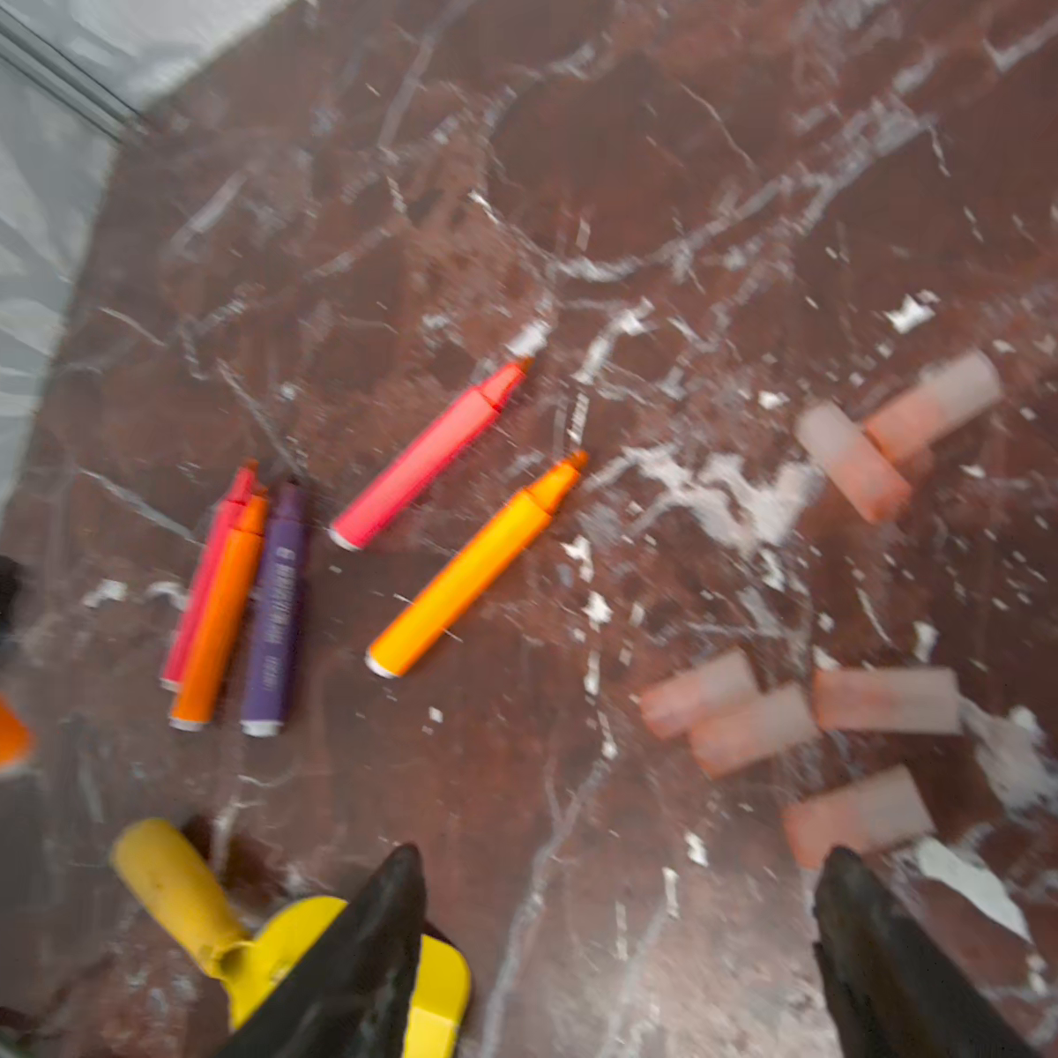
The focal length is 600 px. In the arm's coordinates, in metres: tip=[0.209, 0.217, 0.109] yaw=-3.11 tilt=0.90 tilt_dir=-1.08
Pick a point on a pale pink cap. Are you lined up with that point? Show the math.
Pale pink cap: at (874, 813)
Where the gripper would land if lowered straight down: (771, 807)
Gap right in the picture ≈ 0.029 m
Gap up in the picture ≈ 0.000 m
Picture right, in the arm's axes = (cos(yaw), sin(yaw)) = (cos(-3.11), sin(-3.11)) = (-1.000, -0.032)
Picture up, in the arm's axes = (-sin(yaw), cos(yaw)) = (0.032, -1.000)
Move = gap right × picture right + gap up × picture up = 0.029 × (-1.000, -0.032) + 0.000 × (0.032, -1.000) = (-0.029, -0.001) m
Target = tip + move = (0.209, 0.217) + (-0.029, -0.001) = (0.180, 0.216) m
Distance to move = √((-0.029)² + (-0.001)²) = 0.029 m
Lined up (within 0.02 m)? 0.029 ≥ 0.02, so no
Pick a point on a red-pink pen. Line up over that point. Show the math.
Red-pink pen: at (473, 413)
Where the gripper would land if lowered straight down: (771, 807)
Gap right in the picture ≈ -0.114 m
Gap up in the picture ≈ 0.147 m
Picture right, in the arm's axes = (cos(yaw), sin(yaw)) = (cos(-3.11), sin(-3.11)) = (-1.000, -0.032)
Picture up, in the arm's axes = (-sin(yaw), cos(yaw)) = (0.032, -1.000)
Move = gap right × picture right + gap up × picture up = -0.114 × (-1.000, -0.032) + 0.147 × (0.032, -1.000) = (0.119, -0.143) m
Target = tip + move = (0.209, 0.217) + (0.119, -0.143) = (0.328, 0.074) m
Distance to move = √(0.119² + (-0.143)²) = 0.186 m
Lined up already (within 0.02 m)? 0.186 ≥ 0.02, so no
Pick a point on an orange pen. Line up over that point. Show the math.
Orange pen: at (233, 582)
Where the gripper would land if lowered straight down: (771, 807)
Gap right in the picture ≈ -0.273 m
Gap up in the picture ≈ 0.095 m
Picture right, in the arm's axes = (cos(yaw), sin(yaw)) = (cos(-3.11), sin(-3.11)) = (-1.000, -0.032)
Picture up, in the arm's axes = (-sin(yaw), cos(yaw)) = (0.032, -1.000)
Move = gap right × picture right + gap up × picture up = -0.273 × (-1.000, -0.032) + 0.095 × (0.032, -1.000) = (0.276, -0.086) m
Target = tip + move = (0.209, 0.217) + (0.276, -0.086) = (0.485, 0.131) m
Distance to move = √(0.276² + (-0.086)²) = 0.289 m
Lined up already (within 0.02 m)? 0.289 ≥ 0.02, so no
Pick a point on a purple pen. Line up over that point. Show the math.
Purple pen: at (286, 534)
Where the gripper would land if lowered straight down: (771, 807)
Gap right in the picture ≈ -0.233 m
Gap up in the picture ≈ 0.112 m
Picture right, in the arm's axes = (cos(yaw), sin(yaw)) = (cos(-3.11), sin(-3.11)) = (-1.000, -0.032)
Picture up, in the arm's axes = (-sin(yaw), cos(yaw)) = (0.032, -1.000)
Move = gap right × picture right + gap up × picture up = -0.233 × (-1.000, -0.032) + 0.112 × (0.032, -1.000) = (0.237, -0.105) m
Target = tip + move = (0.209, 0.217) + (0.237, -0.105) = (0.446, 0.112) m
Distance to move = √(0.237² + (-0.105)²) = 0.259 m
Lined up already (within 0.02 m)? 0.259 ≥ 0.02, so no
